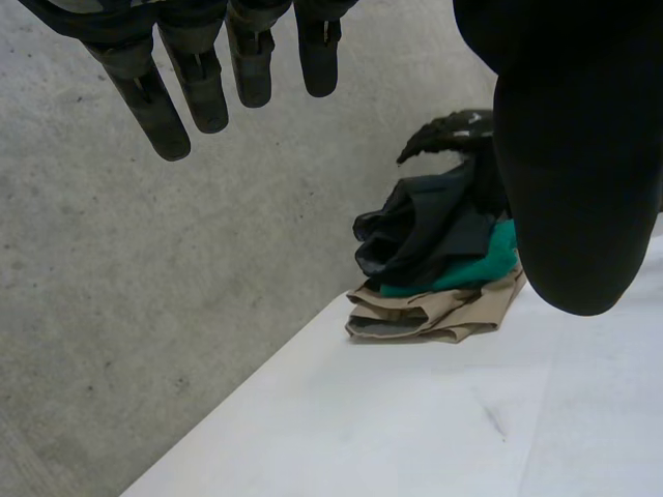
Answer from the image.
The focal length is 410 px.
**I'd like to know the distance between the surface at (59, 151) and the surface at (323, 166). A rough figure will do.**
59 centimetres

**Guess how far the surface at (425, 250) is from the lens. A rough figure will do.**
58 centimetres

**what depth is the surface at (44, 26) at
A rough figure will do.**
65 centimetres

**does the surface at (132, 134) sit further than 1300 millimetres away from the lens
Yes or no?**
no

